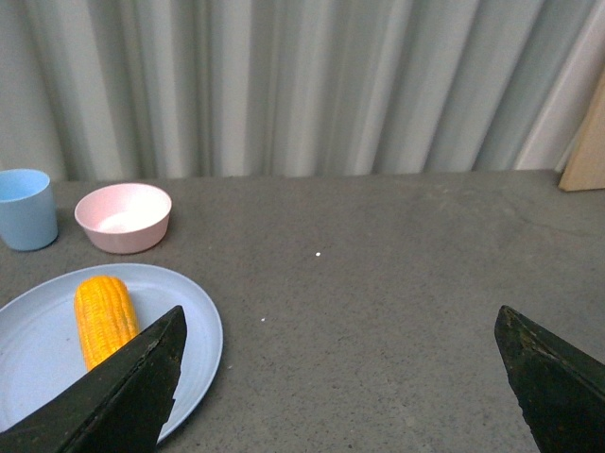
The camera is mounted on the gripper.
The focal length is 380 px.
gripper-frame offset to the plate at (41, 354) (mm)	left: 255, then down: 206, then forward: 168
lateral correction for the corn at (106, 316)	left
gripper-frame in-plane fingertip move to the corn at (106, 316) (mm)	left: 189, then down: 170
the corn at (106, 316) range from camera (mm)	343
